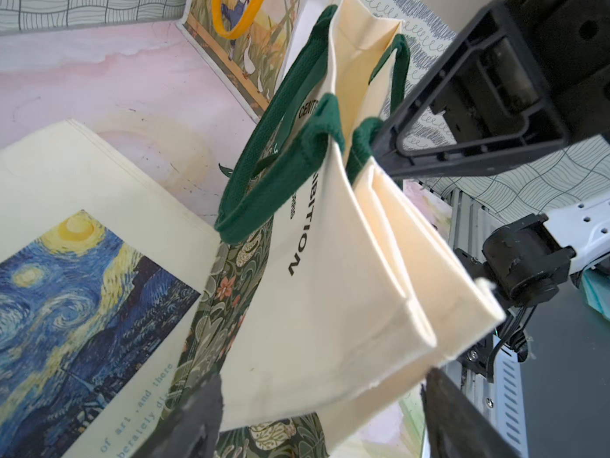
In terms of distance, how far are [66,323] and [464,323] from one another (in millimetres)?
294

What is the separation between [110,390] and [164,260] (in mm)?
112

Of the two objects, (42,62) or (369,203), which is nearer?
(369,203)

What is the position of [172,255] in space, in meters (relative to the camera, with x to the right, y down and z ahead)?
(-0.135, 0.025, 0.315)

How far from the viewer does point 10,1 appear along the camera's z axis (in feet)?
1.435

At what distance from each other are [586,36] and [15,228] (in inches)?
16.29

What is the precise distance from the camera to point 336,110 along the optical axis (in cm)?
11.2

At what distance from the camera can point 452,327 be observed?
8.1 cm

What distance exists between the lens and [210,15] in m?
0.569

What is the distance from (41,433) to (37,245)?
5.79 inches

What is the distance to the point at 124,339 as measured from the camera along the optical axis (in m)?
0.257

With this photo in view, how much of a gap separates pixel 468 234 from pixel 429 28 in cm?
37.1

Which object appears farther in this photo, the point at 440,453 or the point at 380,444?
the point at 380,444

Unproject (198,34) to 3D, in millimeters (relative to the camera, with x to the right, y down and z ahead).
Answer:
(-214, -371, 605)

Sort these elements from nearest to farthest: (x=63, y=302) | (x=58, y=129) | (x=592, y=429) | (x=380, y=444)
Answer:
(x=63, y=302) → (x=380, y=444) → (x=58, y=129) → (x=592, y=429)

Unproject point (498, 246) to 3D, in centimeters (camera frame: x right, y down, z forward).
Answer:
(24.1, 2.0, 35.3)

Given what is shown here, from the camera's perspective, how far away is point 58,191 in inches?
12.23

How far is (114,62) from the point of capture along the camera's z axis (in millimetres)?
477

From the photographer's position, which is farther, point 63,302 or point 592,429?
point 592,429

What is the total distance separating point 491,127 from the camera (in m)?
0.132

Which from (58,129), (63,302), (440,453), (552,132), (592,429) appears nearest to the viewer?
(440,453)

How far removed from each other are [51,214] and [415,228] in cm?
34.7

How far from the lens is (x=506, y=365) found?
0.395 m
